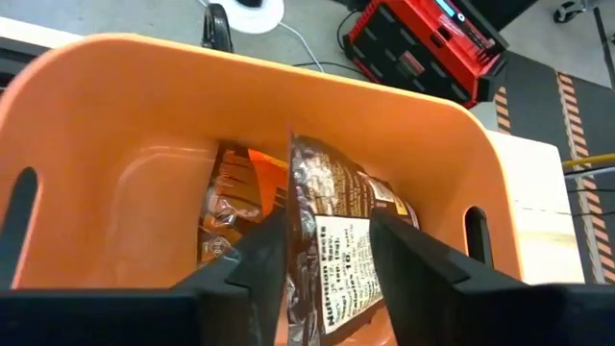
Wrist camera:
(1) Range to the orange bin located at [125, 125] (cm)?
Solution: 15.2
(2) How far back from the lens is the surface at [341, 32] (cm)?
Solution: 131.8
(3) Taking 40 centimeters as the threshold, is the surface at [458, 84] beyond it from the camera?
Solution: yes
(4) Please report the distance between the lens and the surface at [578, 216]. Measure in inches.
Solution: 60.3
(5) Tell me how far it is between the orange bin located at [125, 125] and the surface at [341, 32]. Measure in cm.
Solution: 131.7
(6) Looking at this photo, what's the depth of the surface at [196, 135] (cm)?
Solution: 17.6
